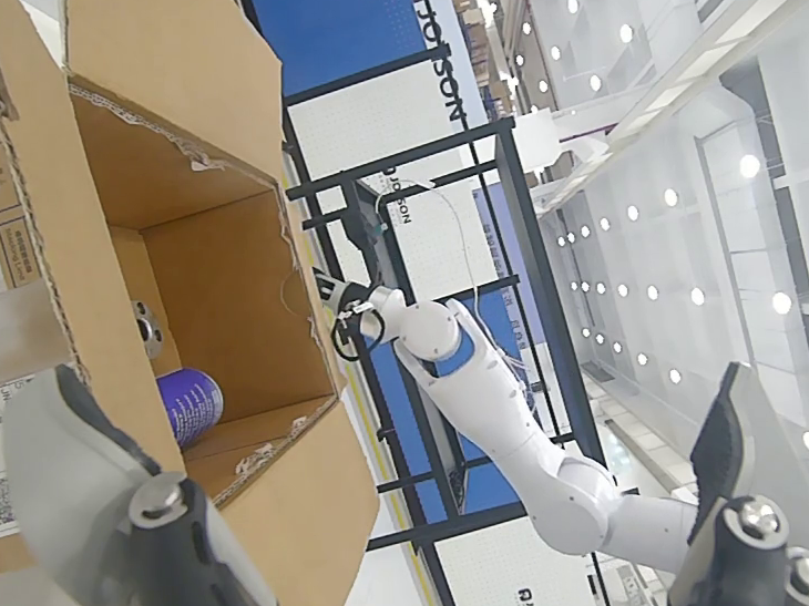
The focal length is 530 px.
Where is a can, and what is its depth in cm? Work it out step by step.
Location: (192, 397)
Endpoints: (182, 368), (204, 432)
Span in pixels = sqrt((204 - 182)^2 + (432 - 368)^2) = 68 px
Actual span ≈ 5.8 cm
Depth = focal length * actual span / span in pixels = 530 * 5.8 / 68 = 45.2 cm
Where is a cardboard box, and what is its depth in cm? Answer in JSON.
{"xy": [127, 177], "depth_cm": 40.1}
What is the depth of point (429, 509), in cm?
364.1
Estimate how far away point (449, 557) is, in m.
3.586
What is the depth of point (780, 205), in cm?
409.4
